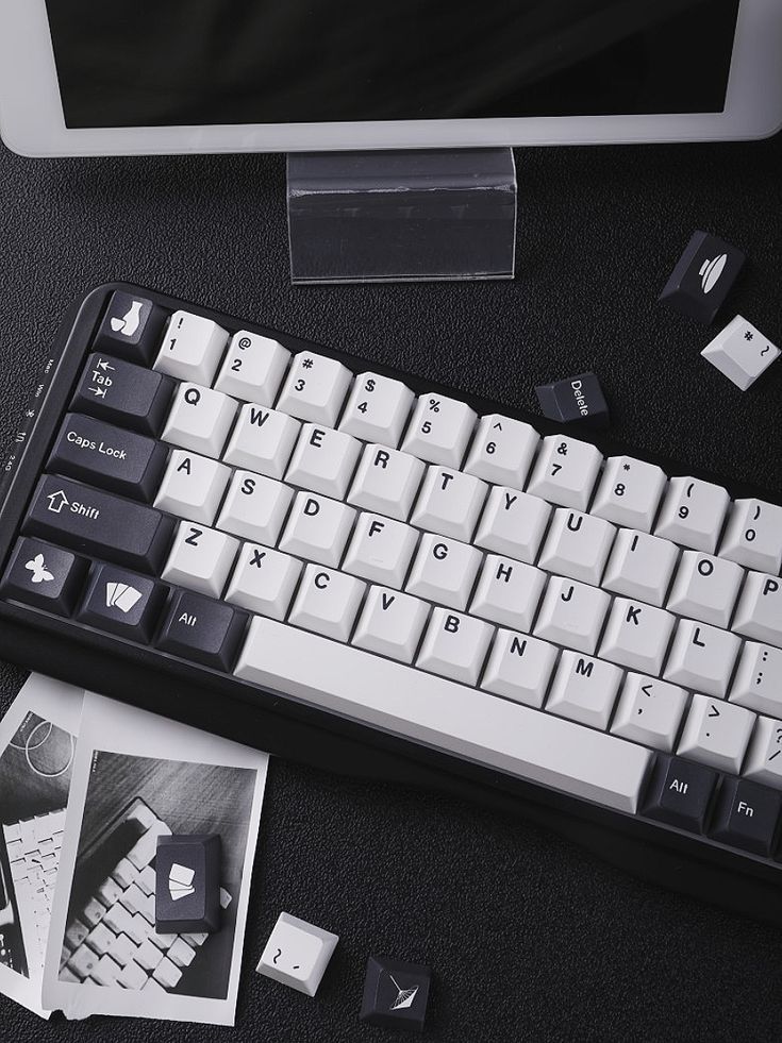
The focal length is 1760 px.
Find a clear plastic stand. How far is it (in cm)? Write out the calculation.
Location: (402, 215)
Opposite edges: (289, 219), (515, 213)
Span in the image = √((515 − 289)² + (219 − 213)²) = 226 px
Physical span ≈ 7.0 cm
Depth = focal length × physical span / span in the image = 1760 × 7.0 / 226 = 54.5 cm
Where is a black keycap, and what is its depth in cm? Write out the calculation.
Location: (99, 524)
Opposite edges: (32, 502), (168, 547)
Span in the image = √((168 − 32)² + (547 − 502)²) = 143 px
Physical span ≈ 4.0 cm
Depth = focal length × physical span / span in the image = 1760 × 4.0 / 143 = 49.2 cm
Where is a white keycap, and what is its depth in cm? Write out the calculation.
Location: (297, 954)
Opposite edges: (289, 986), (304, 921)
Span in the image = √((304 − 289)² + (986 − 921)²) = 67 px
Physical span ≈ 1.9 cm
Depth = focal length × physical span / span in the image = 1760 × 1.9 / 67 = 49.9 cm
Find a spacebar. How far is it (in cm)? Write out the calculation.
Location: (446, 715)
Opposite edges: (245, 644), (644, 781)
Span in the image = √((644 − 245)² + (781 − 644)²) = 422 px
Physical span ≈ 11.6 cm
Depth = focal length × physical span / span in the image = 1760 × 11.6 / 422 = 48.4 cm
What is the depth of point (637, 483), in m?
0.50
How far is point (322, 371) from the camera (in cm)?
50.6
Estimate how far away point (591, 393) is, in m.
0.54
